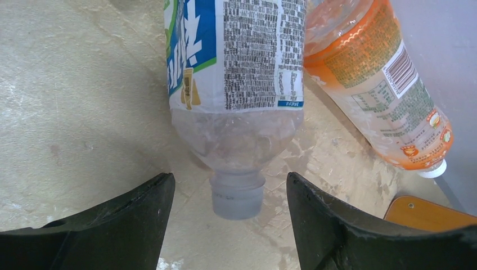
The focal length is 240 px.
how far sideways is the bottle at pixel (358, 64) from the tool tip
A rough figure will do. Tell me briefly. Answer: My estimate is 8 centimetres right.
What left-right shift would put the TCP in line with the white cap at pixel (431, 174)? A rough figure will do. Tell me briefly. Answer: Roughly 21 centimetres right.
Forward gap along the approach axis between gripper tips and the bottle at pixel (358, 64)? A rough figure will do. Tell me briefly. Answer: That'd be 5 centimetres.
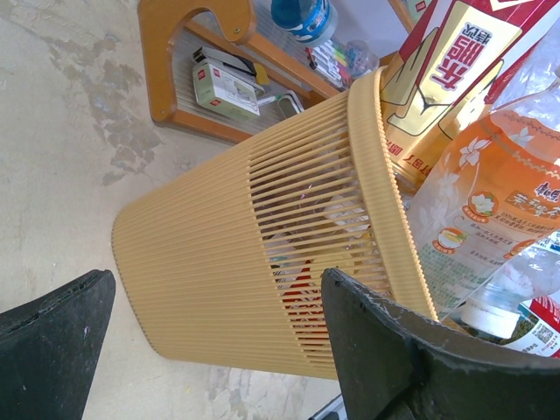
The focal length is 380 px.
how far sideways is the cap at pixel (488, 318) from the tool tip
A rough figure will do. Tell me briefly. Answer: My estimate is 17 centimetres right.
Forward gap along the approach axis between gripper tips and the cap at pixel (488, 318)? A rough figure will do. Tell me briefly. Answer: That'd be 3 centimetres.
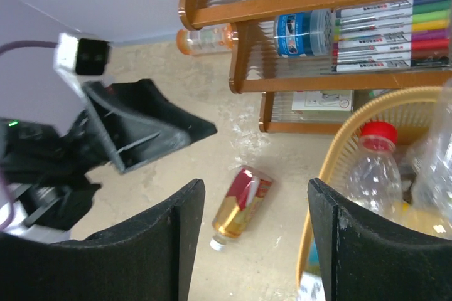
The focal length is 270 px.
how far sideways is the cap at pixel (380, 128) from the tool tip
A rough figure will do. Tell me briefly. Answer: My estimate is 11 centimetres right.
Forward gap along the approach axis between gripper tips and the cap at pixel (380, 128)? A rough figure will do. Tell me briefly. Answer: That'd be 9 centimetres.
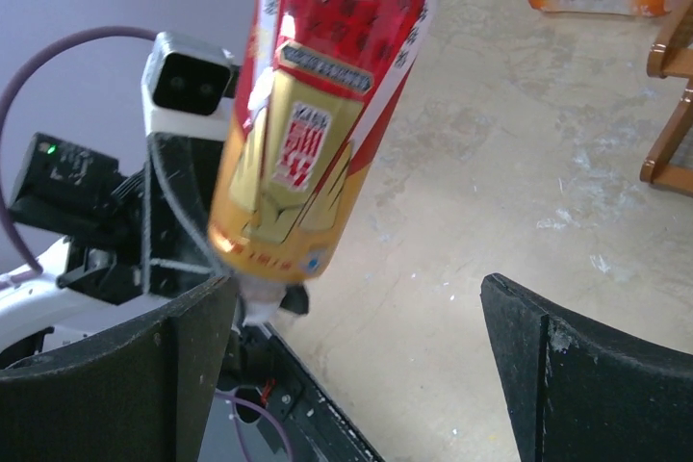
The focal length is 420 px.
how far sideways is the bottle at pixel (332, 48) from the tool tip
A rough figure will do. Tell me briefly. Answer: My estimate is 1 centimetre left.
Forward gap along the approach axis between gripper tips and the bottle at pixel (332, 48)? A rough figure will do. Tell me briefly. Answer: That'd be 7 centimetres.
